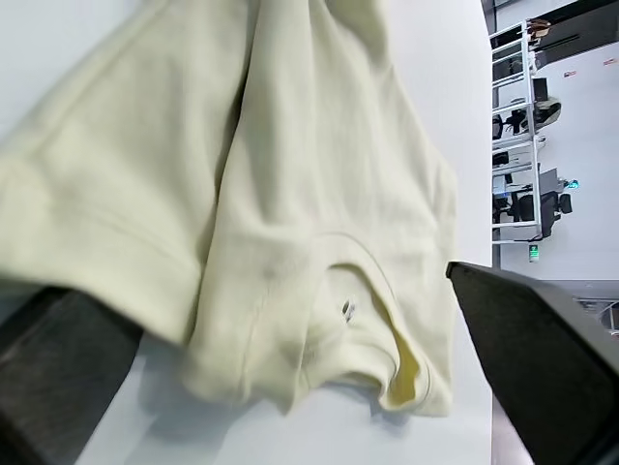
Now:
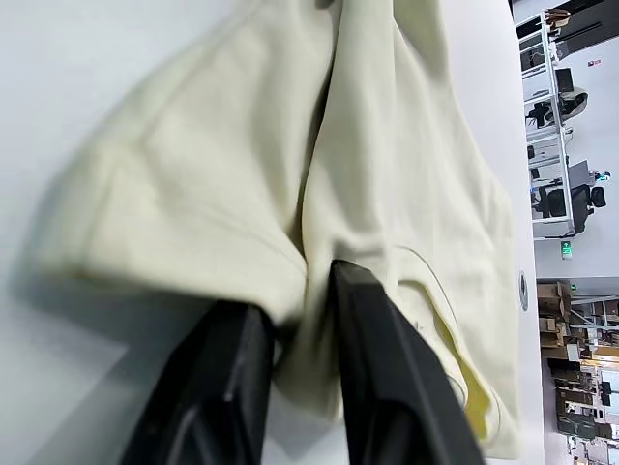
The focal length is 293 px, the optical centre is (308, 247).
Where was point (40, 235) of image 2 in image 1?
out of view
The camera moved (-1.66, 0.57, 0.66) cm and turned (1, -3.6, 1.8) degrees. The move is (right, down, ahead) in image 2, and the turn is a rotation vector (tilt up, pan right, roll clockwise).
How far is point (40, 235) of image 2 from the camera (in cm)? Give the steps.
Same point in image 1: out of view, so can't triangulate
Estimated depth: about 6.1 cm
